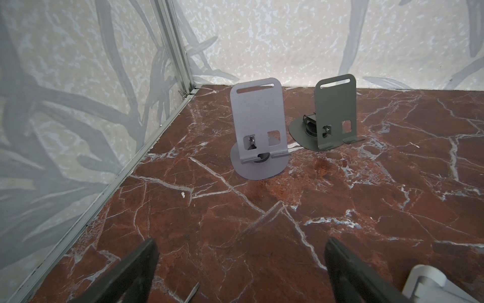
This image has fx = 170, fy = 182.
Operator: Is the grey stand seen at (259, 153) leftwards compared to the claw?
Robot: no
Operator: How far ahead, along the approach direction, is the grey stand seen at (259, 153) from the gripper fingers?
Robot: 11.4 centimeters
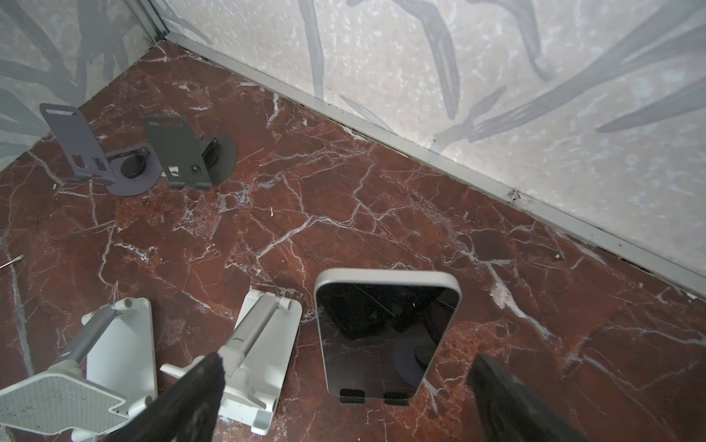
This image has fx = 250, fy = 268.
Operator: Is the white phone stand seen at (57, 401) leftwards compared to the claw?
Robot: yes
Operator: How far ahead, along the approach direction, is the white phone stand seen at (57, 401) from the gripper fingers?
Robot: 4.7 centimeters
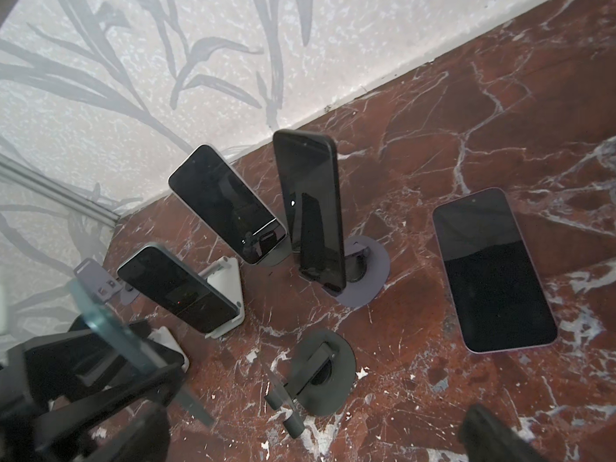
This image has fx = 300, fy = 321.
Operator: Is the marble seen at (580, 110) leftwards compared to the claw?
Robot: no
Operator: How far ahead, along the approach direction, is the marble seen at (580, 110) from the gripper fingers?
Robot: 26.2 centimeters
